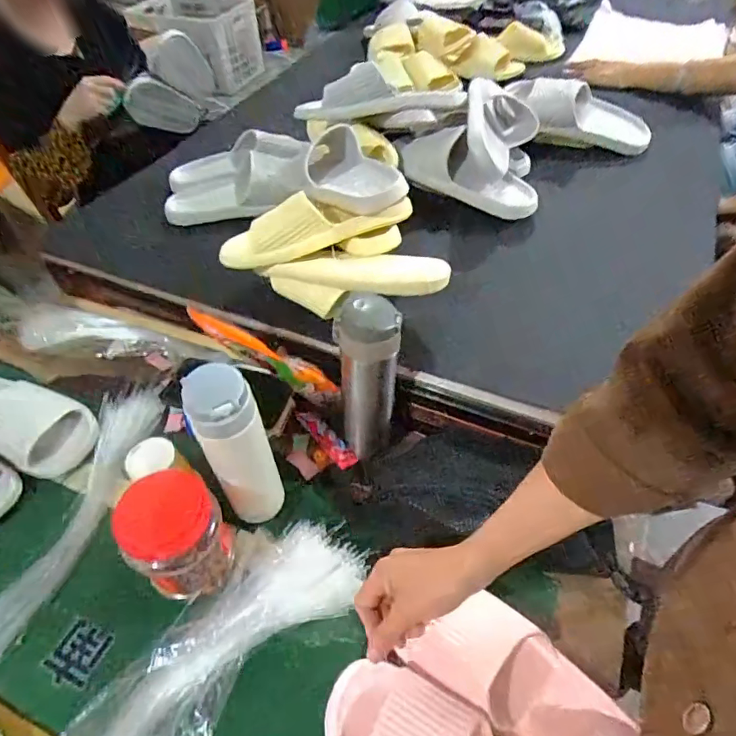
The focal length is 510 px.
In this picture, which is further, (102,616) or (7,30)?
(7,30)

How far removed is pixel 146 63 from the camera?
3.641ft

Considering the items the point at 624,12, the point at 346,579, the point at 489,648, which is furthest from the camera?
the point at 624,12

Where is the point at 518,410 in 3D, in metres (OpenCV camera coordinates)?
(0.177, 0.050, 0.596)

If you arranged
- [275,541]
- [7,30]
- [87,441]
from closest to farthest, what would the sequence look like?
1. [275,541]
2. [87,441]
3. [7,30]

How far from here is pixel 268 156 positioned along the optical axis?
0.864 m

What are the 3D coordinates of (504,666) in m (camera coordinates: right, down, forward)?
(0.123, 0.270, 0.460)

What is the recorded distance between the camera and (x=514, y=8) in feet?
4.743

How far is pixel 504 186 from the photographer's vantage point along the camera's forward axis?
0.834 metres

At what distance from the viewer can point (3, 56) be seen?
1.050 meters

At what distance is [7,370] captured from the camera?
0.814 meters

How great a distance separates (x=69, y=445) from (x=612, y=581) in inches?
27.41

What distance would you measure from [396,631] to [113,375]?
1.937ft

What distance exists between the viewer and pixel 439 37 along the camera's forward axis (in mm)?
1167

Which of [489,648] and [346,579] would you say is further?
[346,579]

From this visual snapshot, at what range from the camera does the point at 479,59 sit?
1.174 metres

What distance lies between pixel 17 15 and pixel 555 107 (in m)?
1.370

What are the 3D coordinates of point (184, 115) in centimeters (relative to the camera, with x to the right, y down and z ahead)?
(-49.6, -68.1, 136.4)

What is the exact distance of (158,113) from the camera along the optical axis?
126.1 cm

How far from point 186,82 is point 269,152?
0.525 meters

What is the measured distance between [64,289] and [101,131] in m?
0.602

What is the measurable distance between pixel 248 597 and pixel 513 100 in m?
0.877

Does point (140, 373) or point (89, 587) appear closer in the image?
point (89, 587)
